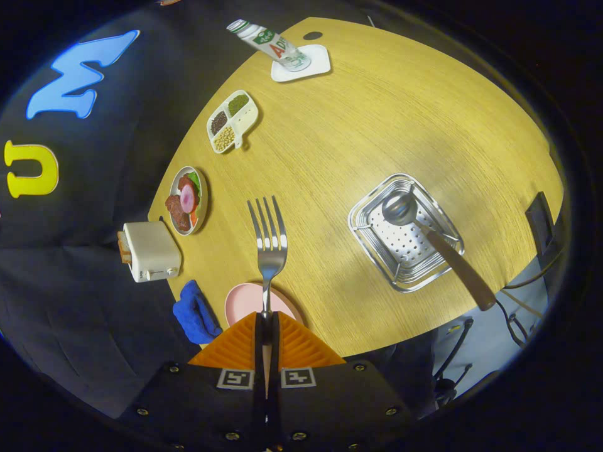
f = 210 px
The distance separating the tabletop at x=365, y=125 and the pink plate at x=242, y=300 is roughly 16.9 inches.
Straight-line distance, the surface at x=340, y=352 to the surface at x=146, y=225: 26.6 inches.
Measured from the camera, the surface at x=146, y=225 is 21.0 inches away.
The z-distance from the camera to the pink plate at x=242, y=300 is 15.3 inches.
Between the surface at x=144, y=151 and the surface at x=367, y=156, the distance is 26.2 inches.
The tabletop at x=365, y=125 has a depth from the camera of 10.4 inches.
The distance between the lens and the surface at x=129, y=225 is 19.1 inches.
Relative to the camera, the surface at x=212, y=319 sits at a depth of 17.7 inches.
